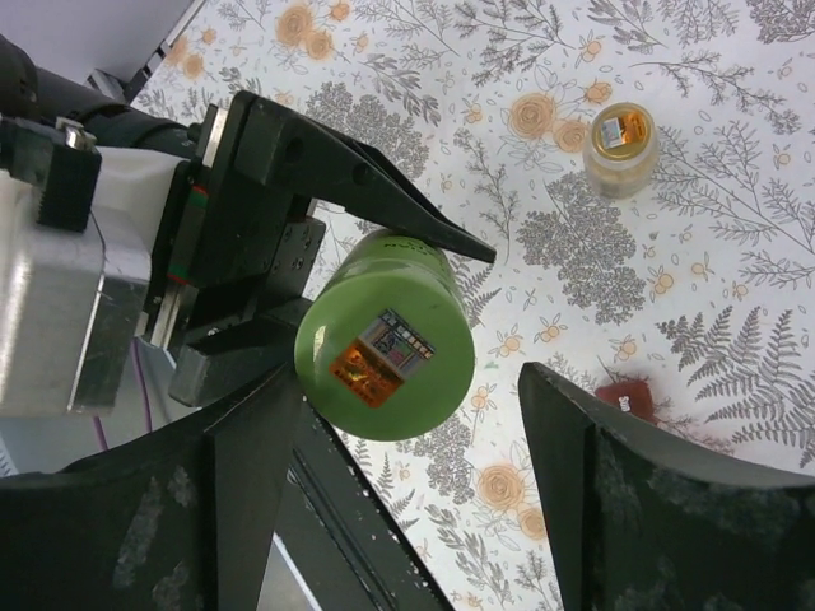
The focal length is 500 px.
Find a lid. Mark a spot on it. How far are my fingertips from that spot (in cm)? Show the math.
Where the fingertips would meet: pixel (406, 376), depth ≈ 14.9 cm
Lid: pixel (624, 126), depth ≈ 31.6 cm
Forward = object depth - fingertip depth = 31.6 - 14.9 = 16.7 cm
Right of the fingertips ≈ 13.7 cm
Down from the fingertips ≈ -13.7 cm
Distance = √(forward² + right² + down²) = √(16.7² + 13.7² + (-13.7)²) = 25.6 cm
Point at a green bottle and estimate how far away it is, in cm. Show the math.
Location: (383, 346)
Edge pixels: (321, 292), (465, 392)
Apparent span = √((465 - 321)² + (392 - 292)²) = 175 px
True span ≈ 4.8 cm
Depth = focal length · true span / apparent span = 500 · 4.8 / 175 = 13.7 cm
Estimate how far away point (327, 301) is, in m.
0.132
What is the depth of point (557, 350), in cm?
42.4
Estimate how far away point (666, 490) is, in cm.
6.4
